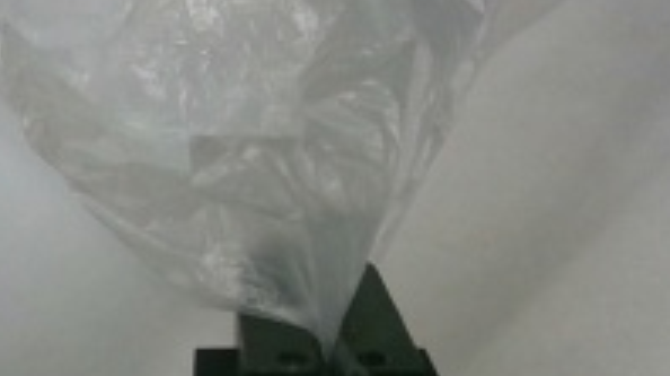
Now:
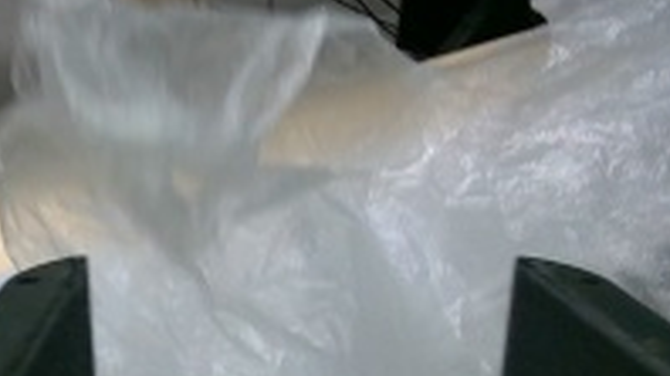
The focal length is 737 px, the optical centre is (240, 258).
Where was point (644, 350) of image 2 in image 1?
on the gripper
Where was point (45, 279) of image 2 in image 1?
on the gripper
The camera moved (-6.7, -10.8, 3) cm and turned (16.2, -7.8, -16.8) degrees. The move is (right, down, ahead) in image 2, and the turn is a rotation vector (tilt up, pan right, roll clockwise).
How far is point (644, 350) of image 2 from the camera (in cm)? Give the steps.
Match in image 1: it moves with the camera, so can't triangulate
Depth by eye ≈ 7.8 cm
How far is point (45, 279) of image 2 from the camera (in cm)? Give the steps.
Match in image 1: it moves with the camera, so can't triangulate
Depth by eye ≈ 9.6 cm
